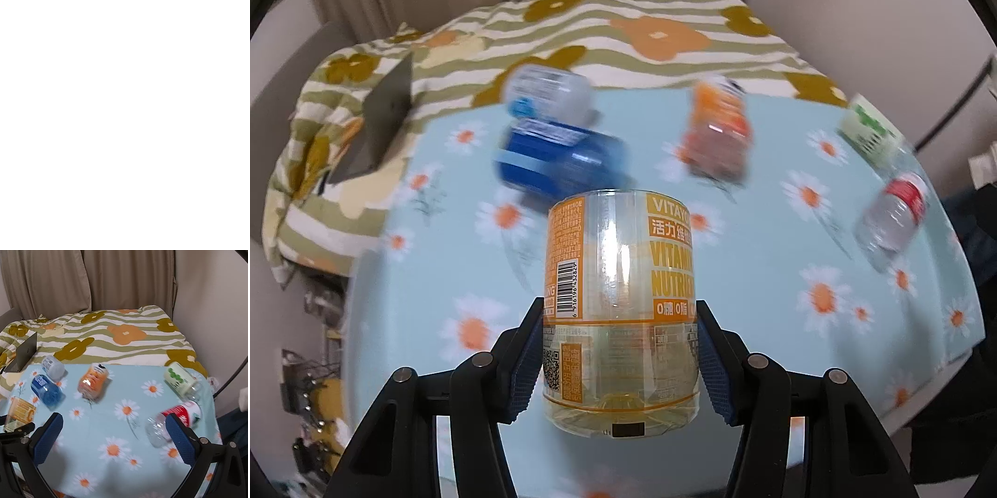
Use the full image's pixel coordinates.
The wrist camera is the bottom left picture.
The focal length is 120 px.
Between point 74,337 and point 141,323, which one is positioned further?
point 141,323

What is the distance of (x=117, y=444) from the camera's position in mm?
235

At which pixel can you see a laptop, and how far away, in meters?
(25,352), 0.683 meters

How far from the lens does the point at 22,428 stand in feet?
0.456

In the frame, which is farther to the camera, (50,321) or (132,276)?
(50,321)

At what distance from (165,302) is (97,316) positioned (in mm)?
852

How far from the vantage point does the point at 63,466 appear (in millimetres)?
189

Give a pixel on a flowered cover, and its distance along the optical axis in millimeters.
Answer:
(113, 340), 818 millimeters

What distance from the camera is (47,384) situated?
27.4 centimetres

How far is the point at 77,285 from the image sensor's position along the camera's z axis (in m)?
1.045

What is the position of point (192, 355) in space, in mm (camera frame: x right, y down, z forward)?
(348, -97, 544)

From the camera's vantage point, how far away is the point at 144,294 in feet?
4.221

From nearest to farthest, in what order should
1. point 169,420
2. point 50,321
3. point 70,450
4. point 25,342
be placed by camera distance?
point 169,420 → point 70,450 → point 25,342 → point 50,321

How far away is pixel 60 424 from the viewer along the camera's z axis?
0.319ft

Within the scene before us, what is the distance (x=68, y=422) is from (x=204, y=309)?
1.058m

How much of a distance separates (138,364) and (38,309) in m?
1.702

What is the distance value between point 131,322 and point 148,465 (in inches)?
41.16

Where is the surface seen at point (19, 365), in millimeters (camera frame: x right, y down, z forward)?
(-741, -74, 629)

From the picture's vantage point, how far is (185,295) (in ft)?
2.973
